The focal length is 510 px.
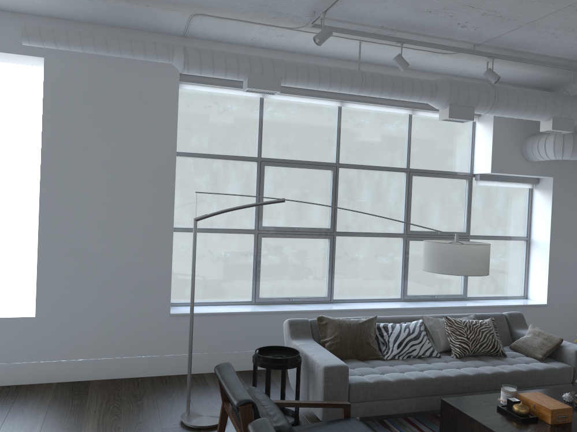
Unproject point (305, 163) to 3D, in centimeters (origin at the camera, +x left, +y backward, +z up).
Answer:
(-18, -562, 58)

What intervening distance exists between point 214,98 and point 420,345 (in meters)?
17.0

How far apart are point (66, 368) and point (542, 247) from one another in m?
5.58

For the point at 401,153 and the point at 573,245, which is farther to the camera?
the point at 401,153

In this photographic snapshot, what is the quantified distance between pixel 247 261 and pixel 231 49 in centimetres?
1569

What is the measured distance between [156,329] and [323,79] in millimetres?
2792

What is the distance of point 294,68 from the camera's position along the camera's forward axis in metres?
4.47

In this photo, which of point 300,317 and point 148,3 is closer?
point 148,3

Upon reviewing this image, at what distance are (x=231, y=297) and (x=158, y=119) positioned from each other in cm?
1484

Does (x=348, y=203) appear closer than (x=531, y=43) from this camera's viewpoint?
No

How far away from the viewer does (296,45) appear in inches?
195

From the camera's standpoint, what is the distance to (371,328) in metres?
4.44

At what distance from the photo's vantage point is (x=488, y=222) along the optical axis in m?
27.0

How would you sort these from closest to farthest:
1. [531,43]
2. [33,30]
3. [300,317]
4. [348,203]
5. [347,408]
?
[347,408], [33,30], [531,43], [300,317], [348,203]

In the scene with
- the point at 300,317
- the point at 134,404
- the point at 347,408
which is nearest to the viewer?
the point at 347,408

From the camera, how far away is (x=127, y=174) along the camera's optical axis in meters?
4.73

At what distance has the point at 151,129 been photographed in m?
4.79

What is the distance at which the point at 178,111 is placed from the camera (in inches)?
752

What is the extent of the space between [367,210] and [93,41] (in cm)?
2063

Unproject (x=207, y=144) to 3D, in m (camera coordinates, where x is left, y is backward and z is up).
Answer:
(3.04, -19.12, 2.67)

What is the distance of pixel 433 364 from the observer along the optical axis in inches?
167

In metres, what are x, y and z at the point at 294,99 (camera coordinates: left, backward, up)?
(-0.06, -5.53, 1.26)

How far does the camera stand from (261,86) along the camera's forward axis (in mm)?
4398
